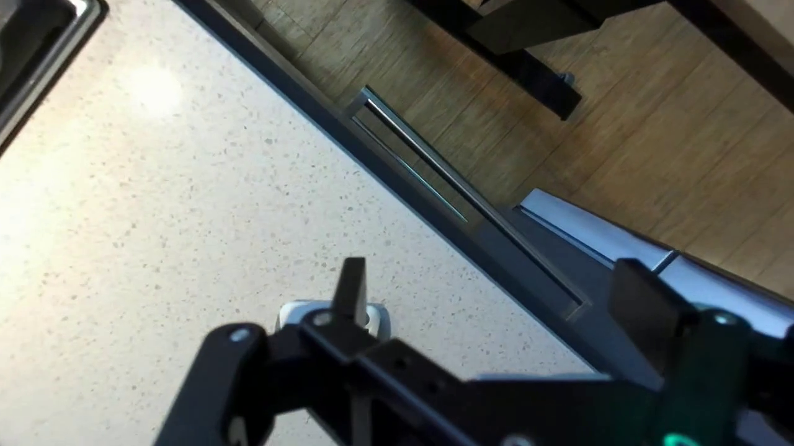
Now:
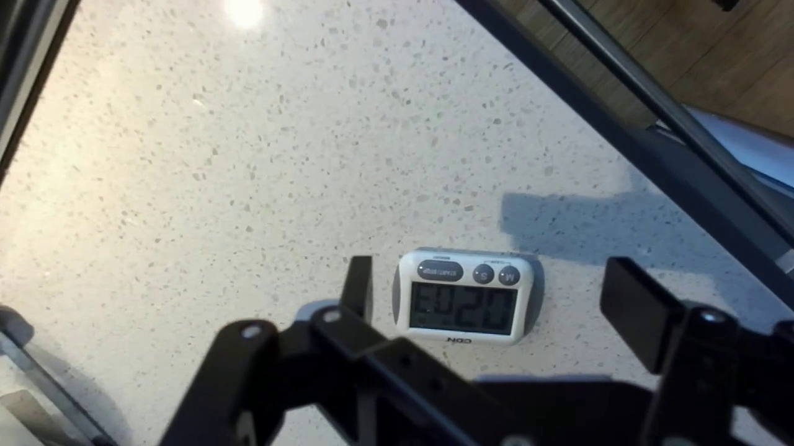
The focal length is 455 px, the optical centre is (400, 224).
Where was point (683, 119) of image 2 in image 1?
[488, 208]
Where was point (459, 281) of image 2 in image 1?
hidden
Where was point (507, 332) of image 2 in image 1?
hidden
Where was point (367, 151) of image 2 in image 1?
[256, 227]
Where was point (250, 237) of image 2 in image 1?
[158, 293]
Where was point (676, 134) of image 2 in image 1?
[487, 219]
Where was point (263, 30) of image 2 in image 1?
[180, 140]
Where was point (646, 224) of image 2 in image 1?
[455, 280]
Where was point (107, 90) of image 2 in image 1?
[46, 177]
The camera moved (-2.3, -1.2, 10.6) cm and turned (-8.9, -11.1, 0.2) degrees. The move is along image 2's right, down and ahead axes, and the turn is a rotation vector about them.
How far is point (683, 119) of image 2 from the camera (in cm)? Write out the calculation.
Same point in image 1: (488, 208)
Lens distortion: small
Without the rotation = (488, 208) rotated by (8.9, 11.1, -0.2) degrees = (587, 132)
Parallax in x = 587 − 683 = -96 px
Pixels from centre = 587 − 400 = 187 px
Depth = (focal length × move right − pixels from centre × move ahead) ÷ parallax = (455 × (-2.3) − 187 × 10.6) ÷ (-96) = (-1046.5 − 1982.2) ÷ (-96) = -3028.7 ÷ (-96) = 31.5 cm
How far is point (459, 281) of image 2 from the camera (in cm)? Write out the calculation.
Same point in image 1: hidden, so can't triangulate
Depth ≈ 27.1 cm
